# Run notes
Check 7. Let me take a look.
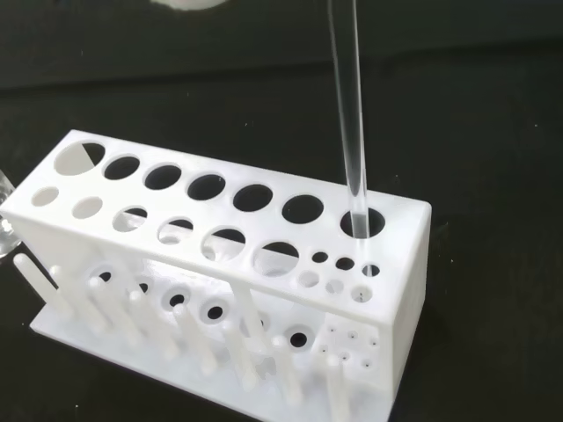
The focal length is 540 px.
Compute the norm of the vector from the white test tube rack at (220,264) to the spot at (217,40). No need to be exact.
14 in
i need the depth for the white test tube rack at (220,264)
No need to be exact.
10 in
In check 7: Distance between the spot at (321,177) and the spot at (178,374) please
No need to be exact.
7 in
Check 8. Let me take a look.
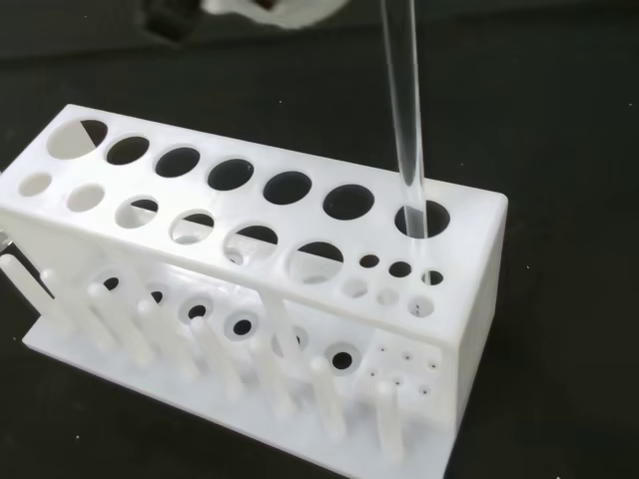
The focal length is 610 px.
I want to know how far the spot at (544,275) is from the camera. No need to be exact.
13 in
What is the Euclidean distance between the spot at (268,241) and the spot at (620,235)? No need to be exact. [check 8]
8 in
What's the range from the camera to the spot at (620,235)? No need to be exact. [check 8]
13 in
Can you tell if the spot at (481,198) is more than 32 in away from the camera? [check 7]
nope
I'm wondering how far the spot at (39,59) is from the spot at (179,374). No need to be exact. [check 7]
17 in
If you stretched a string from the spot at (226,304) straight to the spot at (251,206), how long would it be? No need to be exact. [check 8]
4 in
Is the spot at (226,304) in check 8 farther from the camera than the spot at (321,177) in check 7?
nope
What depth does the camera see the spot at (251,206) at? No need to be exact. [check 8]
10 in
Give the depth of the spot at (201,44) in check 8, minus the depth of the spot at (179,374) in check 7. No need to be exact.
7 in
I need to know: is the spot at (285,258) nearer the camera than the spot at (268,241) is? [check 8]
yep
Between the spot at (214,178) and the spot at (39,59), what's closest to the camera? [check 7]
the spot at (214,178)
